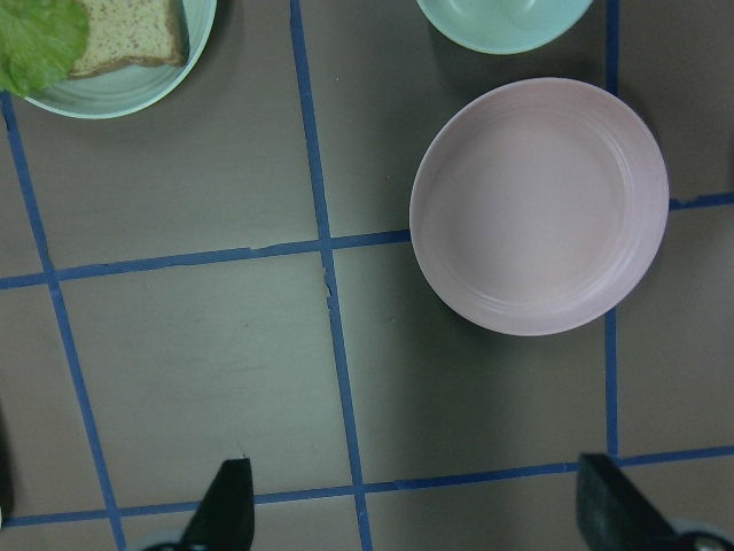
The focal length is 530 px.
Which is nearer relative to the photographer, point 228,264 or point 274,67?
point 274,67

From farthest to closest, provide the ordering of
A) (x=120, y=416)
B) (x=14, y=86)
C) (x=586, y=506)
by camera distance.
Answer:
(x=120, y=416)
(x=14, y=86)
(x=586, y=506)

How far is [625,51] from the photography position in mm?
420

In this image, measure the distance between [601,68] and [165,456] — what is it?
1.673 ft

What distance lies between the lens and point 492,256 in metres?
0.448

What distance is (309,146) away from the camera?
0.437 m

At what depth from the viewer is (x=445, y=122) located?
0.432m

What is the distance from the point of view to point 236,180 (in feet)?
1.452

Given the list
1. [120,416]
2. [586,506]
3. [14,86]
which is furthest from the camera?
[120,416]

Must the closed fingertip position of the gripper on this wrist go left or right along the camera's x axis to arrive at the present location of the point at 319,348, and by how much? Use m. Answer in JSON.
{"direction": "left", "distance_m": 0.059}

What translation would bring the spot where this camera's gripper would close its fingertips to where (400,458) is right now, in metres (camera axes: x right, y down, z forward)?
(0.015, 0.114, 0.337)

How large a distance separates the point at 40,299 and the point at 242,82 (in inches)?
10.22

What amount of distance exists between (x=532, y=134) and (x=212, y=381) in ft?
1.144

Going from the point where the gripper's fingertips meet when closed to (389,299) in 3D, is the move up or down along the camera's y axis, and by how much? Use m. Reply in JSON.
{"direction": "up", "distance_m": 0.037}

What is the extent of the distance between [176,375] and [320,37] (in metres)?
0.317

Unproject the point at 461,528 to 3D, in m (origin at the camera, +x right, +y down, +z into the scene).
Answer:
(0.087, 0.246, 0.512)

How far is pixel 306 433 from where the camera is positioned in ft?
1.614

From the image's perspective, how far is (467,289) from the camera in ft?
1.459

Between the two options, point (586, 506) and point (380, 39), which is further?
point (380, 39)

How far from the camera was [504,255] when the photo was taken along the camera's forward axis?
448 mm

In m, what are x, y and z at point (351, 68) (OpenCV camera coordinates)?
(-0.016, -0.165, 0.423)

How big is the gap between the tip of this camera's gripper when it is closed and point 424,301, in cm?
30.9

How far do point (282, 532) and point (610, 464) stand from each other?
45.2 centimetres

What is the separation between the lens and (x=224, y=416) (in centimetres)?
48.8

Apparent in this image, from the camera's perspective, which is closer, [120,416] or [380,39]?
[380,39]

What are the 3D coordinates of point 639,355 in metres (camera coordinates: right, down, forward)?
(0.239, 0.072, 0.475)

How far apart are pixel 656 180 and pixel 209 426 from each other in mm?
437
